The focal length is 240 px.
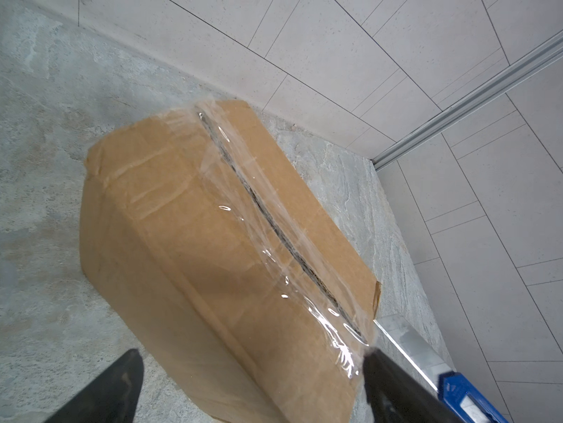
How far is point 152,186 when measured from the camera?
10.5 cm

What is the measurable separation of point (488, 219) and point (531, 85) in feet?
0.932

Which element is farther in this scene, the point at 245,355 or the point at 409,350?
the point at 409,350

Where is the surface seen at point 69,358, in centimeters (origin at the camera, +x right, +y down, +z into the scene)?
(-17.1, 11.0, 16.3)

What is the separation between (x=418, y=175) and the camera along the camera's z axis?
757 millimetres

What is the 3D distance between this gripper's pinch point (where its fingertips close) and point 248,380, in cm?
2.3

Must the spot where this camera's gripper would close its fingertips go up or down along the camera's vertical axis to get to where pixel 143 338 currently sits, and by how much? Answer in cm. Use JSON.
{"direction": "down", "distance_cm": 4.4}

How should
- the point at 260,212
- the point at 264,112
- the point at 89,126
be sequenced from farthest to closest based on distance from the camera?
1. the point at 264,112
2. the point at 89,126
3. the point at 260,212

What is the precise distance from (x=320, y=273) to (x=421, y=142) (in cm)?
74.8

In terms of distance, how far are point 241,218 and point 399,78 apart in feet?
1.944

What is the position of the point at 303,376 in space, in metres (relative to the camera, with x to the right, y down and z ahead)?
(0.010, 0.077, 0.116)

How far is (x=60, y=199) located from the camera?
0.203m

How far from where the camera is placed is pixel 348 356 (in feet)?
0.447

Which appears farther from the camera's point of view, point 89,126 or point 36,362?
point 89,126

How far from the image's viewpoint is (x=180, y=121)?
0.418ft

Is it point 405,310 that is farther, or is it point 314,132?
point 314,132

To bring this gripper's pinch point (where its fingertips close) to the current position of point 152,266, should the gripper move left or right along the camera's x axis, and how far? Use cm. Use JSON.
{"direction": "left", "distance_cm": 4.8}

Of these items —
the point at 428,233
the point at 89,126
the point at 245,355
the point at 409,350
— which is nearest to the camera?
the point at 245,355

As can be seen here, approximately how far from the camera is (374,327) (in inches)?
6.50

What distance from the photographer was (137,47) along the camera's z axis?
14.04 inches

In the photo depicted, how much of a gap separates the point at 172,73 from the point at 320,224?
0.357 metres

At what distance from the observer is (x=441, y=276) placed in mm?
686

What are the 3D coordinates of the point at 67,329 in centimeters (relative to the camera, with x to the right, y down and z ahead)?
(-17.8, 9.1, 16.9)

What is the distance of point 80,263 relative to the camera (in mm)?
181

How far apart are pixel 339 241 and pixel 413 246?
2.146ft

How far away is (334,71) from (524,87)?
0.452m

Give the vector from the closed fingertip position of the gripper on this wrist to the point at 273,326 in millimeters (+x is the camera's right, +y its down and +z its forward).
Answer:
(8, -1, 27)
